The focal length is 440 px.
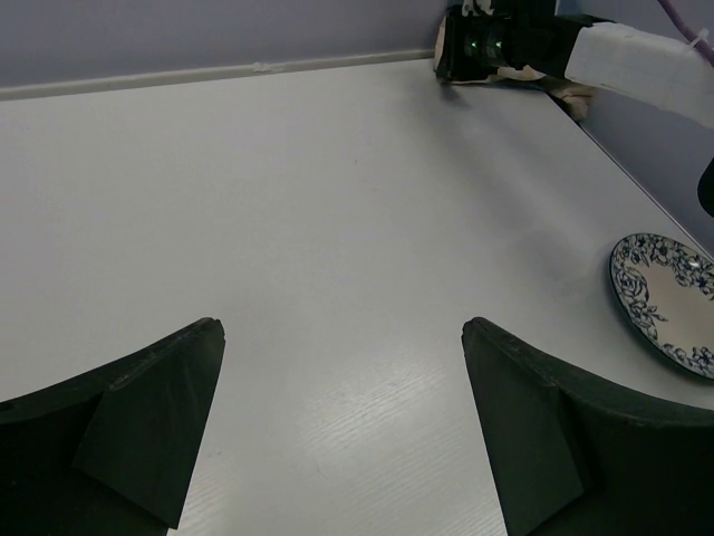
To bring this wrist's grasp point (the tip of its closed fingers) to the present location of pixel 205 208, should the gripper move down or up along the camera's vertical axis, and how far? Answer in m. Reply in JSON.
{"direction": "up", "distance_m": 0.086}

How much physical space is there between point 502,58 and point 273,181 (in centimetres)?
32.7

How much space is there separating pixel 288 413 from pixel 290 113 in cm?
39.8

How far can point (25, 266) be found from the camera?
1.265 ft

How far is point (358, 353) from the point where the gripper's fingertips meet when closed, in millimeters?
278

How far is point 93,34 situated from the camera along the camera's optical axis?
50.5 centimetres

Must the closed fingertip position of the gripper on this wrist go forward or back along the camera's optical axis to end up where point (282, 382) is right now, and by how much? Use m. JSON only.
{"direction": "forward", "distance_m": 0.238}

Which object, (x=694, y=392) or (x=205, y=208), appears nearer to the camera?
(x=205, y=208)

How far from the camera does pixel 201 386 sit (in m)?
0.129

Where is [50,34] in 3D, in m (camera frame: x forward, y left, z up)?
(0.484, 0.347, 0.269)

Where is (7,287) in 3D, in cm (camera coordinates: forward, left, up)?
(37.2, 30.4, -1.1)

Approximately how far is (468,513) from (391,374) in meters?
0.134

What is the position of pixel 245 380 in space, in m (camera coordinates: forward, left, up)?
(0.381, 0.100, -0.092)

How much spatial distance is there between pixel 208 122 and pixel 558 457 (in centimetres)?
55.6

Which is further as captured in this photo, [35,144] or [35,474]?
[35,144]

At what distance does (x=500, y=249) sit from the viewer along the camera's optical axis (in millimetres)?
545

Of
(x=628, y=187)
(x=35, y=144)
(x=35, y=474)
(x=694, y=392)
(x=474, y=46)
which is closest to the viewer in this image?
(x=35, y=474)

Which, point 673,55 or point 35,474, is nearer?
point 35,474

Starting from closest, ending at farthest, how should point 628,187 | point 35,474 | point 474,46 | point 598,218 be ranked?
1. point 35,474
2. point 474,46
3. point 598,218
4. point 628,187

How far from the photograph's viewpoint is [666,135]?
2.313 ft

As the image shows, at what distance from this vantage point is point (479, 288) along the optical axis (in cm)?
50.1

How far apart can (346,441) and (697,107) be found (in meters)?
0.438

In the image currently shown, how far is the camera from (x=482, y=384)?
0.129 m

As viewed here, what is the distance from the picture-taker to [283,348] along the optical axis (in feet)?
1.326

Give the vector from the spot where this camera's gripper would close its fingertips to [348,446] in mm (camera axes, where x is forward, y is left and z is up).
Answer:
(225, 4, -131)

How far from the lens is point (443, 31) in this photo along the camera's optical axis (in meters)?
0.688

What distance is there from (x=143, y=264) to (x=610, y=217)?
2.049ft
